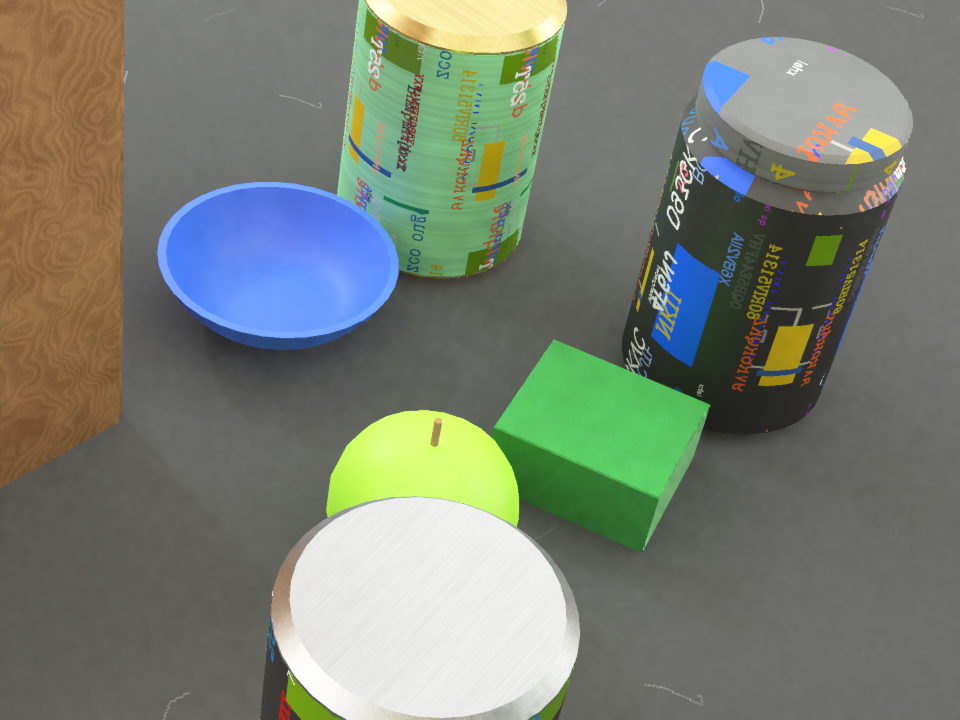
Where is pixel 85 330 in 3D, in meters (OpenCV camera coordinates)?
(-0.124, -0.009, 0.549)

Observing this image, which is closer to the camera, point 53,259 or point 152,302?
point 53,259

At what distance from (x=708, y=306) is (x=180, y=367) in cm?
18.6

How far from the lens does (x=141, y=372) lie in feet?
1.999

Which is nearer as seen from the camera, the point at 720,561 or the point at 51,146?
the point at 51,146

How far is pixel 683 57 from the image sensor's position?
809mm

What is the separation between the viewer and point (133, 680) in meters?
0.516

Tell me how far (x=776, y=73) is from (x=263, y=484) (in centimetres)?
21.7

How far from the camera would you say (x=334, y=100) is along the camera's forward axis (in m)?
0.745

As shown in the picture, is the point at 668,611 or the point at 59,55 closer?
the point at 59,55

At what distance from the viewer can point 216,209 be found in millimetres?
649

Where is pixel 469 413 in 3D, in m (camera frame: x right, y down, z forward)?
(-0.004, 0.019, 0.618)

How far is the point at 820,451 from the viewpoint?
63.0 cm

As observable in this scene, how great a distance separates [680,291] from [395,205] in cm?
11.6

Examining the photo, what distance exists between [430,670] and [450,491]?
0.410 feet

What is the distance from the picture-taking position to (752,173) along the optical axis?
555mm

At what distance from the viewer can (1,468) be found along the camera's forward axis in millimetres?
557
